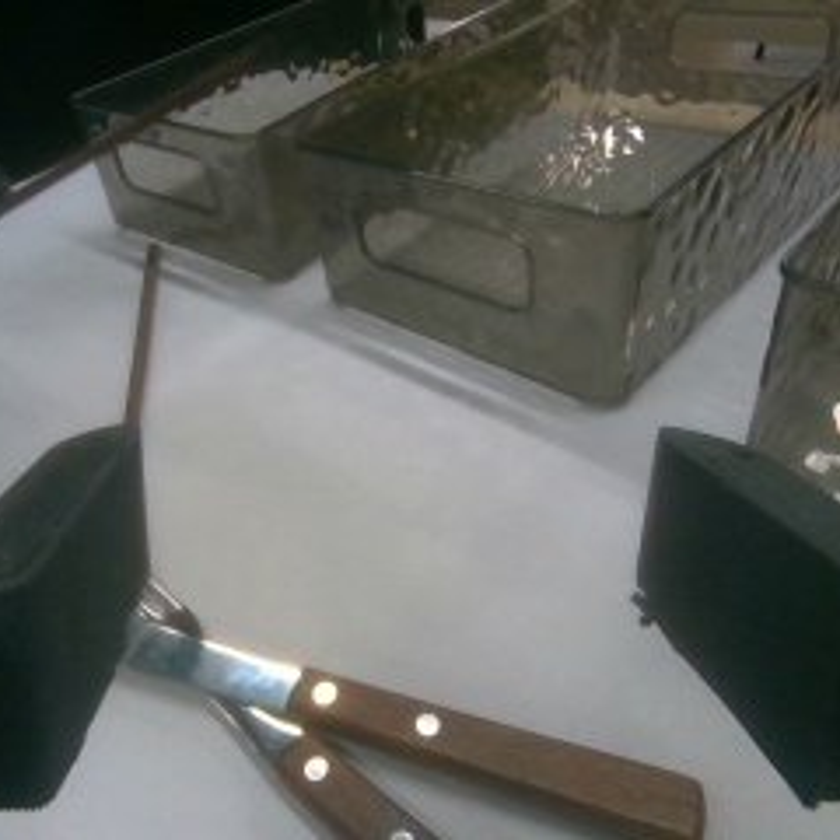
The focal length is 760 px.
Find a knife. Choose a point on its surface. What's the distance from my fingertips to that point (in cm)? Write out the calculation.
Where the fingertips would meet: pixel (384, 464), depth: about 11.2 cm
Knife: pixel (617, 792), depth: about 16.8 cm
Forward = object depth - fingertip depth = 16.8 - 11.2 = 5.6 cm
Right of the fingertips: about 5.6 cm
Down from the fingertips: about 7.6 cm
Straight-line distance = sqrt(forward^2 + right^2 + down^2) = sqrt(5.6^2 + 5.6^2 + 7.6^2) = 11.0 cm
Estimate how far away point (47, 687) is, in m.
0.068
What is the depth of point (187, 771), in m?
0.198
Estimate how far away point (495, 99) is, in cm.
39.7
